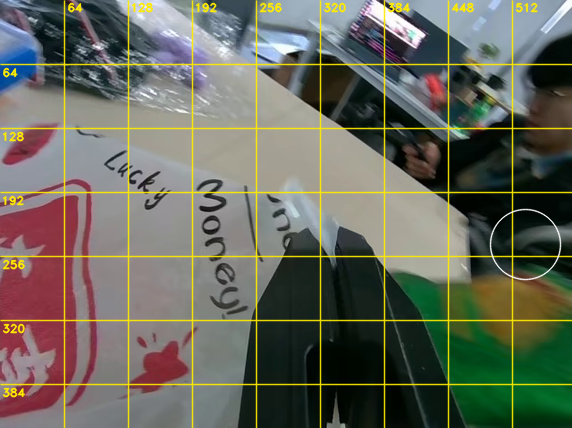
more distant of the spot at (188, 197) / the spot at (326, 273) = spot at (188, 197)
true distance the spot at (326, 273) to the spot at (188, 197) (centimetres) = 6.1
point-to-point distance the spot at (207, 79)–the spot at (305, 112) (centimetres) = 20.5
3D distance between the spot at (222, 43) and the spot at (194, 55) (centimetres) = 10.3
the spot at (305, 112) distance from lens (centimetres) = 65.7
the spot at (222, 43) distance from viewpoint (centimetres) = 58.0
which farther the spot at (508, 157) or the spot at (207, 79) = spot at (508, 157)
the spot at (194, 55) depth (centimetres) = 49.9
